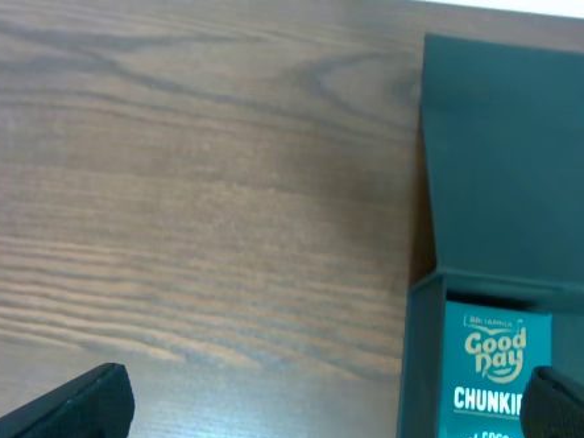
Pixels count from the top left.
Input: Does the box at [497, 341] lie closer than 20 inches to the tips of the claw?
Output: Yep.
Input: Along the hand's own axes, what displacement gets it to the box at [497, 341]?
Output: 4.6 inches to the right, 4.6 inches down and 6.2 inches forward.
